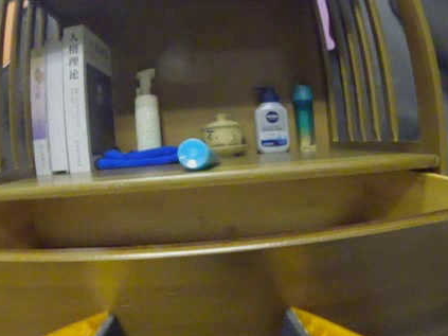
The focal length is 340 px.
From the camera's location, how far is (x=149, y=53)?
62.2cm

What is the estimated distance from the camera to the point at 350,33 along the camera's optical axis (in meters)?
0.51

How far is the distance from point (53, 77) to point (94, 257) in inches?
18.17

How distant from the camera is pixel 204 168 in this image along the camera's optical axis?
0.35 m

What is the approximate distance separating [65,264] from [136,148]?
1.722 ft

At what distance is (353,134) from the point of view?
56.6cm

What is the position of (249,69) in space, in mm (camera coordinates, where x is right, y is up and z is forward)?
(51, 219, 636)

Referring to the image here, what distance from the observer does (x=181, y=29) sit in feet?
2.04

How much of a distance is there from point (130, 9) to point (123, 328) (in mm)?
674

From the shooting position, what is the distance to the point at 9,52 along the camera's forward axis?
0.44 m

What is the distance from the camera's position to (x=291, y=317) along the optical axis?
0.13 metres

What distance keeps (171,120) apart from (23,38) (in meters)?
0.33

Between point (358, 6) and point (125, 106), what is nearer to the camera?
point (358, 6)

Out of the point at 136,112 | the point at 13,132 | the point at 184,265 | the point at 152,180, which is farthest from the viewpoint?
the point at 136,112

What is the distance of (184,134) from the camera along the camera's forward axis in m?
0.64

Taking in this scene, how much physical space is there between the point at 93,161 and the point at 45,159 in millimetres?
82

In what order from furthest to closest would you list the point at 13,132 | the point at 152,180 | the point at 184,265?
the point at 13,132 → the point at 152,180 → the point at 184,265

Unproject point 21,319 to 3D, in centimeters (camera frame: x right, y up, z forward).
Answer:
(-9.8, -8.4, 12.9)

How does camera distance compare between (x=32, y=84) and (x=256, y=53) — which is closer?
(x=32, y=84)

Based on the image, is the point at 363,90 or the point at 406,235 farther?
the point at 363,90

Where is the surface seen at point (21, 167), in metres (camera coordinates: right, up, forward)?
(-0.310, 0.005, 0.460)

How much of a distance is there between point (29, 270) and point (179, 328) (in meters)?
0.07

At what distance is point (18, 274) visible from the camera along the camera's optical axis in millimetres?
127
